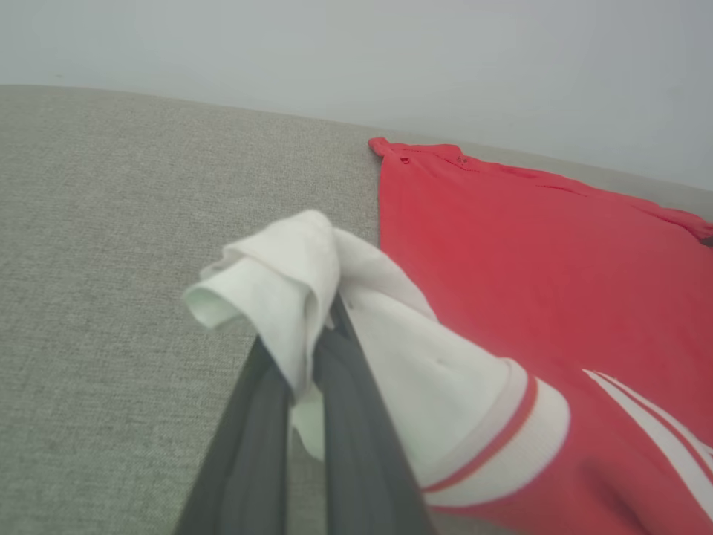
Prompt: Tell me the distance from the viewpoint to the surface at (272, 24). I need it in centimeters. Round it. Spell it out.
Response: forty-six centimetres

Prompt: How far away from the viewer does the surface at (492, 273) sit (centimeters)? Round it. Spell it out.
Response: twenty-four centimetres

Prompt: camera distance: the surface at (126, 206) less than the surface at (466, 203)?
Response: yes

